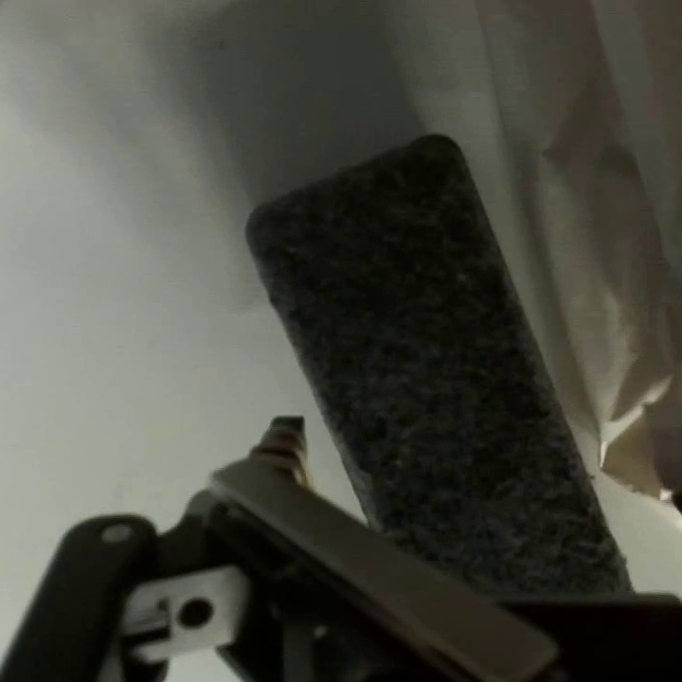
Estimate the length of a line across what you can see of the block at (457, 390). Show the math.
Actual size ≈ 5.0 cm
Opposite edges: (336, 440), (540, 357)
Size in pixels = √((540 - 336)² + (440 - 357)²) = 220 px
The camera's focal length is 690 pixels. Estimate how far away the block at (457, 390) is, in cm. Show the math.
Distance = focal length × actual size / size in pixels = 690 × 5.0 / 220 = 15.7 cm
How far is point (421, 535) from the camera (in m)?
0.16
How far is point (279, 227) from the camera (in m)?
0.15
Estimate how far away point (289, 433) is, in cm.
14.5
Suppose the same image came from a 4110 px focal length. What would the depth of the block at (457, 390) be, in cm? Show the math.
Distance = focal length × actual size / size in pixels = 4110 × 5.0 / 220 = 93.4 cm
